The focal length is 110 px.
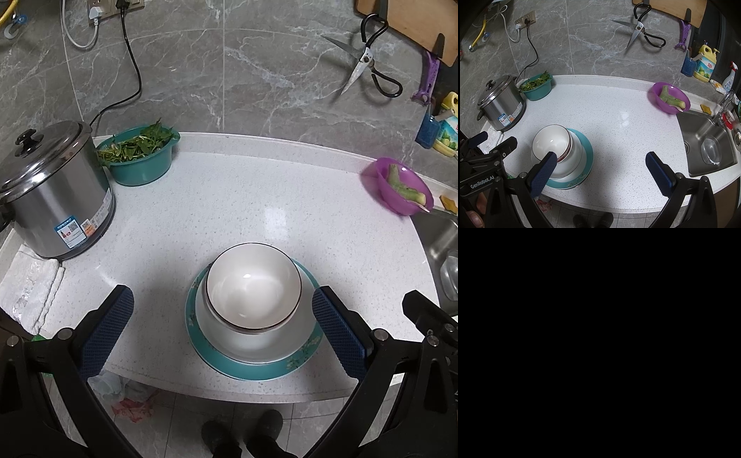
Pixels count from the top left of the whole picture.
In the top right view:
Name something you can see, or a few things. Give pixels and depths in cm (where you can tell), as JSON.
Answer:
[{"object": "peeled vegetable", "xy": [668, 98], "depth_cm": 45.0}, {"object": "sink", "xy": [705, 140]}]

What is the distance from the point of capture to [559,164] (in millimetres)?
238

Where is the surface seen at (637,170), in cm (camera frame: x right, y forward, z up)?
(11.7, 29.9, -15.5)

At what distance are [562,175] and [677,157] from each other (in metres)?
0.39

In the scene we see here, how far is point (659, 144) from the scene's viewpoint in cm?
35.5

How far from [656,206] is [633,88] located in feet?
1.82

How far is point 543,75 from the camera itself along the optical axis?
53.9 cm

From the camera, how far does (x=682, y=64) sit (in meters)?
0.38

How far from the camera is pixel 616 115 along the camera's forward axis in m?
0.45

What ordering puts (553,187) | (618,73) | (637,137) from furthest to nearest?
1. (618,73)
2. (637,137)
3. (553,187)

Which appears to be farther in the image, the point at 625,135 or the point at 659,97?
the point at 659,97

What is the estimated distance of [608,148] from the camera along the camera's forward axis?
354 millimetres

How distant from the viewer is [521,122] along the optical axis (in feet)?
1.40

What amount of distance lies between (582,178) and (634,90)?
0.50 metres

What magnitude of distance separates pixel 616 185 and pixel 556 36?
67.9 centimetres

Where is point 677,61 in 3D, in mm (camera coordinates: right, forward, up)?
(387, 375, 304)

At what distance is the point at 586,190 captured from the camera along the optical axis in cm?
26.5

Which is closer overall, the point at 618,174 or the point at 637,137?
the point at 618,174
